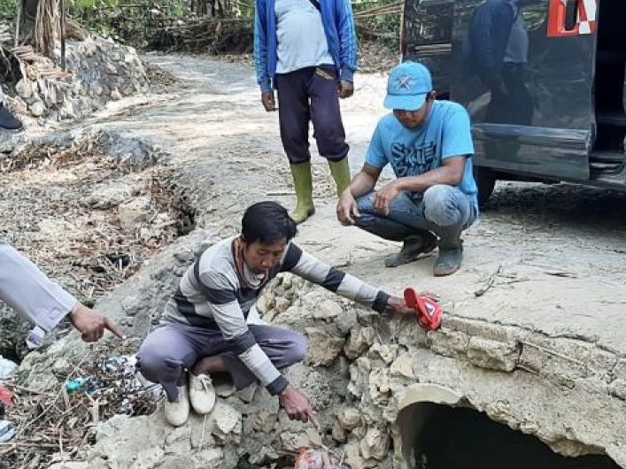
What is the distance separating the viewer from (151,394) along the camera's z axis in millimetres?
4308

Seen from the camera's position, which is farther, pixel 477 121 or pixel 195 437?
pixel 477 121

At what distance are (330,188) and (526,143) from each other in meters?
2.27

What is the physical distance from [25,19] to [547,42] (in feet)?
28.5

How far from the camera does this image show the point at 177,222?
6810mm

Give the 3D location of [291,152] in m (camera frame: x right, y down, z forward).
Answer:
(-0.13, -0.51, 5.27)

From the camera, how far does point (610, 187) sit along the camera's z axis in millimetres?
4281

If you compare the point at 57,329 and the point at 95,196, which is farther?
the point at 95,196

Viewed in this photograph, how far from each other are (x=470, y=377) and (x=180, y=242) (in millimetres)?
2801

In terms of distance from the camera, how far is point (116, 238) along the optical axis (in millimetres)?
6746

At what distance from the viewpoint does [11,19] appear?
12330mm

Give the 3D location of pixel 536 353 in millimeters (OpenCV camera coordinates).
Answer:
(859, 458, 3252)

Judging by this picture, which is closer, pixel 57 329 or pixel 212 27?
pixel 57 329

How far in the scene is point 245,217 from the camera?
3369mm

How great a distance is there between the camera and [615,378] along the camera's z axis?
9.81ft

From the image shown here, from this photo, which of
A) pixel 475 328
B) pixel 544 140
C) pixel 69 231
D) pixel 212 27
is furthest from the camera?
pixel 212 27

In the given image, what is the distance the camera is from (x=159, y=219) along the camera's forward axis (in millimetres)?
6893

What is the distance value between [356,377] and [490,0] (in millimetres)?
2235

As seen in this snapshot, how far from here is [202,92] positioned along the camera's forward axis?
498 inches

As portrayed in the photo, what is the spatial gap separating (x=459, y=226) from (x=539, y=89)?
38.4 inches

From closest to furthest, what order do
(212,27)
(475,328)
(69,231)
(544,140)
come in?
(475,328) → (544,140) → (69,231) → (212,27)

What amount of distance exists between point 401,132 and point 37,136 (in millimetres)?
7080

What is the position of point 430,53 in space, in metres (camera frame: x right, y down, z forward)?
(0.72, -1.11, 5.19)
